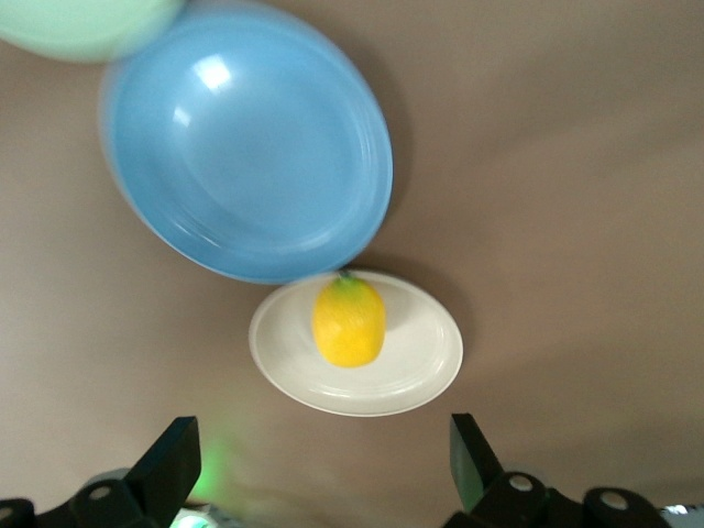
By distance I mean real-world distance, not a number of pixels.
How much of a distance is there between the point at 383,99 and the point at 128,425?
51.2 cm

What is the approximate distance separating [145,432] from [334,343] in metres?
0.371

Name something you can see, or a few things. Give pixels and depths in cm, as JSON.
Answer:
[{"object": "blue plate", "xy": [248, 144], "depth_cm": 29.6}, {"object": "beige-pink plate", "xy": [424, 359], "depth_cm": 40.3}, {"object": "lemon", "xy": [349, 322], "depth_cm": 32.2}]

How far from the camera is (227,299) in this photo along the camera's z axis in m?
0.395

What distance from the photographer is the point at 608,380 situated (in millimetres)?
419

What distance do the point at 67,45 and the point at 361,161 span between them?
7.67 inches

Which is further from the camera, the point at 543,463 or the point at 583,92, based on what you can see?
the point at 543,463

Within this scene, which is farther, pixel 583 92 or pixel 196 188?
pixel 196 188

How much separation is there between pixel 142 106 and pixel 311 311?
0.204 m

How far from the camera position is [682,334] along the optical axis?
37.7 cm

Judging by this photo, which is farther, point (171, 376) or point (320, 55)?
point (171, 376)

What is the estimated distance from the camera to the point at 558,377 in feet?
1.389

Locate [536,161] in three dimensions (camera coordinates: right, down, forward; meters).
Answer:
(0.127, -0.073, 0.296)

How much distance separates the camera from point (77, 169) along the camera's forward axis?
1.076 ft

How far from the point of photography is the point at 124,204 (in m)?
0.343

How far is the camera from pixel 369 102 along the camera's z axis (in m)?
0.260

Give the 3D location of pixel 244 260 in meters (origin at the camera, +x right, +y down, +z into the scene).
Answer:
(-0.089, -0.005, 0.345)

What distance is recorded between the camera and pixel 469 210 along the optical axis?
1.061 feet
